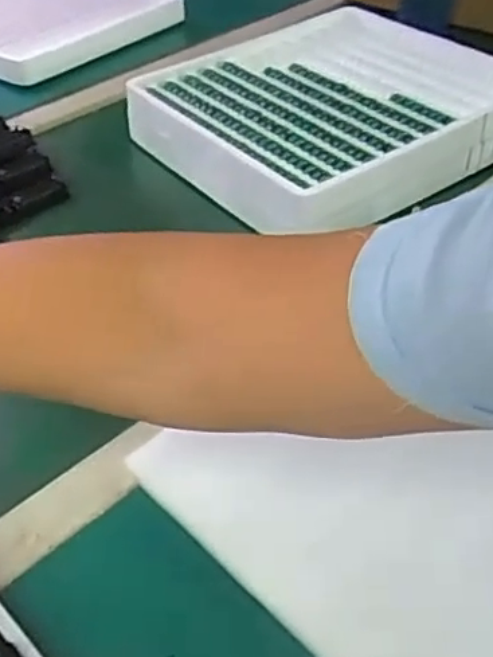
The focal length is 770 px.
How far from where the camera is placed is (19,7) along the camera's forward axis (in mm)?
1054

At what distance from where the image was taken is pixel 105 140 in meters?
0.81

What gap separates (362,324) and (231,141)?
18.21 inches

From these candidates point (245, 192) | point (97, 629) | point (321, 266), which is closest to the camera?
point (321, 266)

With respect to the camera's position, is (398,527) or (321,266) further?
(398,527)

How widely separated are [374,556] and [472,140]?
17.25 inches

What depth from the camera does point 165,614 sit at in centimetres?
41.2

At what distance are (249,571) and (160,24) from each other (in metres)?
0.80

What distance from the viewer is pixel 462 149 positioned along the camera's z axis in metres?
0.71

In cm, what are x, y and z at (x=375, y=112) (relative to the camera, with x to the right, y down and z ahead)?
(12.3, -21.0, 74.0)

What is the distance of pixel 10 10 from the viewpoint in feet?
3.44

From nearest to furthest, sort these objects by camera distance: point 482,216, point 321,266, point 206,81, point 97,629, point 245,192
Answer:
point 482,216 < point 321,266 < point 97,629 < point 245,192 < point 206,81

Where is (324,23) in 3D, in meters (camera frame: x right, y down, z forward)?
(0.092, -0.363, 0.898)

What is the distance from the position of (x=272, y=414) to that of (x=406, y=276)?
86 millimetres

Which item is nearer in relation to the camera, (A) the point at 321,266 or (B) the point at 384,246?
(B) the point at 384,246

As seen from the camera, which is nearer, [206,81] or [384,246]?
[384,246]

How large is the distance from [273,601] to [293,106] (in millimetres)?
493

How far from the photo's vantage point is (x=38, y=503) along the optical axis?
456 mm

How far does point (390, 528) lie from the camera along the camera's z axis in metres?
0.42

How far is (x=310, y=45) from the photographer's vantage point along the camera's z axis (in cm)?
86.6

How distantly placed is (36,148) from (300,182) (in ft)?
0.91

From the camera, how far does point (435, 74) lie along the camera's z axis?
79.2 cm

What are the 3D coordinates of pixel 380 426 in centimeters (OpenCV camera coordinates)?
(5.1, 3.7, 30.6)
